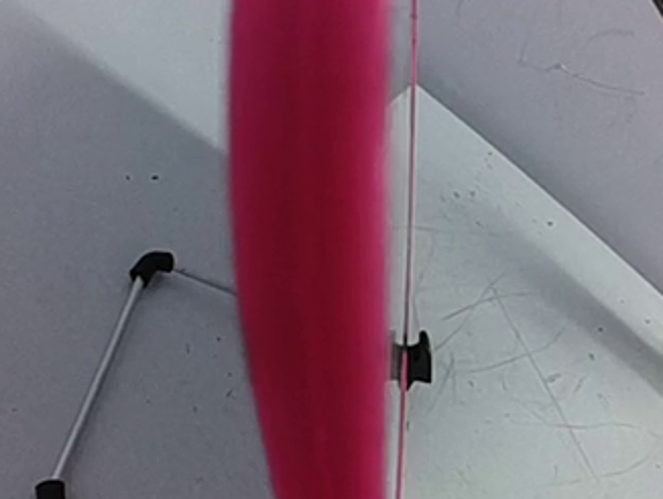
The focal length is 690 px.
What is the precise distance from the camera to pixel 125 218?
1.223ft

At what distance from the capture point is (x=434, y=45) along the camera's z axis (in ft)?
2.462

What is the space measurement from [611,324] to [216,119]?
394 mm

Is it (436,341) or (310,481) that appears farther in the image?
(436,341)

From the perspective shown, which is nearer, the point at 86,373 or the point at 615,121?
the point at 86,373

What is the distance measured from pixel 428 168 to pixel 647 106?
0.276m

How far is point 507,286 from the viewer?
0.544m

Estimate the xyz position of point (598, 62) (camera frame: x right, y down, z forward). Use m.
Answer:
(0.285, -0.200, 0.685)

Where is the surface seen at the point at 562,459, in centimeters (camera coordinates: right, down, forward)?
(15.2, 14.0, 42.9)

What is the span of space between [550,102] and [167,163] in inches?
18.40

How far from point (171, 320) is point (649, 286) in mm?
575

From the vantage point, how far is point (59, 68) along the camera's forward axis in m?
0.430

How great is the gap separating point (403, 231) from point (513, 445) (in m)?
0.181

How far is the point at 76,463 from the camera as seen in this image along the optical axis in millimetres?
262

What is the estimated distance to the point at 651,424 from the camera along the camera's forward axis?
52.3 centimetres

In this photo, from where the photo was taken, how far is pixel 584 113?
71.3 cm

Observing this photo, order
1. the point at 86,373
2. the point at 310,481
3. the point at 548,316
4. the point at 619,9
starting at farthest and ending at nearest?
the point at 619,9, the point at 548,316, the point at 86,373, the point at 310,481

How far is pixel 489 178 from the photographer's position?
2.195 feet

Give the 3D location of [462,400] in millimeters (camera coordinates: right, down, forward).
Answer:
(81, 94, 418)

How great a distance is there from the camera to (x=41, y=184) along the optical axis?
1.159 feet

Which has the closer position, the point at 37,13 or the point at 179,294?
the point at 179,294

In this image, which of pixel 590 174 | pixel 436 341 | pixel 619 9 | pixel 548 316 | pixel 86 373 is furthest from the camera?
pixel 590 174

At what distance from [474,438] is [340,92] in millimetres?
383
